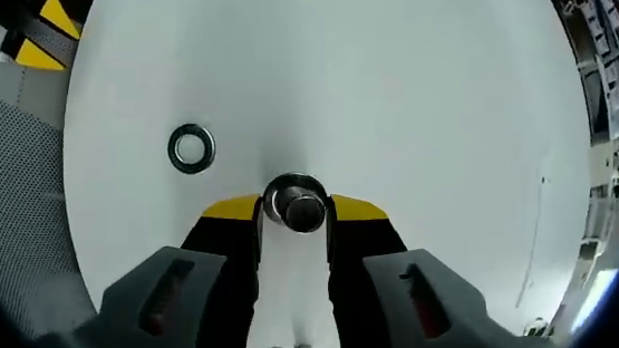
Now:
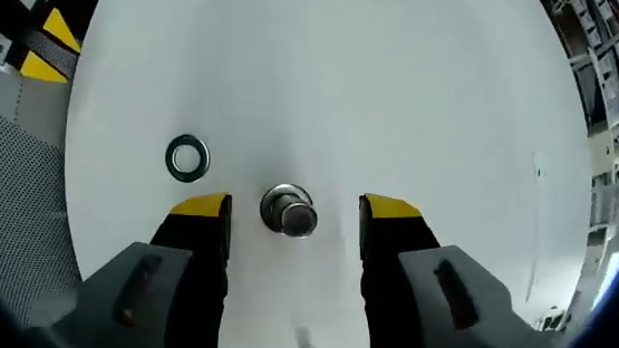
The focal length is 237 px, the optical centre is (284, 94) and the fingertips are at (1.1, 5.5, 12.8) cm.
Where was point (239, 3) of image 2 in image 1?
out of view
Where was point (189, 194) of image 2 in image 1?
[191, 186]
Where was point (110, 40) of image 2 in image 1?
[112, 25]
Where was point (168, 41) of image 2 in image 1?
[173, 25]
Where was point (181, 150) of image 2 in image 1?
[185, 140]
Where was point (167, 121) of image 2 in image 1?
[170, 109]
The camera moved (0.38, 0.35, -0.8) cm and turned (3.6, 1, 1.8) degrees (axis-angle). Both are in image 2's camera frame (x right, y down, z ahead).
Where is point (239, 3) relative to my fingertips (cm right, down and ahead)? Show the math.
In image 1: out of view, so can't triangulate
Depth by eye ≈ 22.1 cm
Right of the camera ≈ -4.5 cm
Down from the camera ≈ -9.0 cm
From the fingertips = (right, down, depth) - fingertips = (-4.5, -9.0, 22.1) - (1.1, 5.5, 12.8) = (-5.6, -14.5, 9.3) cm
Between the fingers? no
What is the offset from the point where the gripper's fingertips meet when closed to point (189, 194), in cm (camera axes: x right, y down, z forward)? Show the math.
In image 1: (191, 186)
Lens distortion: too large to triangulate
Depth by eye ≈ 15.6 cm
Right of the camera ≈ -7.2 cm
Down from the camera ≈ 7.6 cm
From the fingertips = (right, down, depth) - fingertips = (-7.2, 7.6, 15.6) - (1.1, 5.5, 12.8) = (-8.3, 2.1, 2.8) cm
Between the fingers? no
